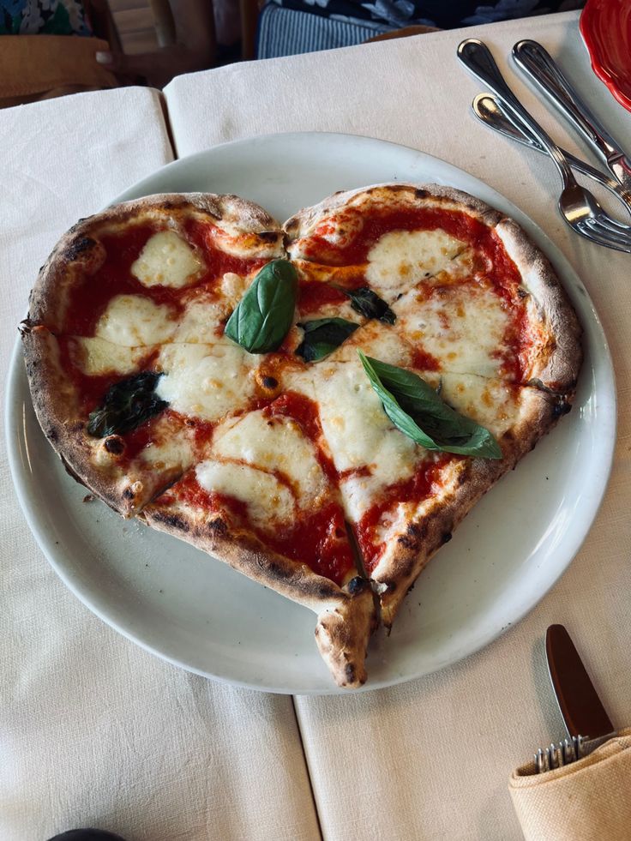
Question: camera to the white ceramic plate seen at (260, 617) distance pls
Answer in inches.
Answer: The white ceramic plate seen at (260, 617) sits about 23.1 inches away.

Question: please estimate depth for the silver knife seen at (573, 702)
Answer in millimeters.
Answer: Roughly 566 millimeters.

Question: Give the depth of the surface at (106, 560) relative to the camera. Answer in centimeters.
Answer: 59.7 centimeters or so.

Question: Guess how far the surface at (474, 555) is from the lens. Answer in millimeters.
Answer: 597 millimeters from the camera.

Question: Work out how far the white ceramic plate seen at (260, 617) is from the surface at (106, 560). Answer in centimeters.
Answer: Straight line: 9.0 centimeters.

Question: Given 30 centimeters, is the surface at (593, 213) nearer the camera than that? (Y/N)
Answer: N

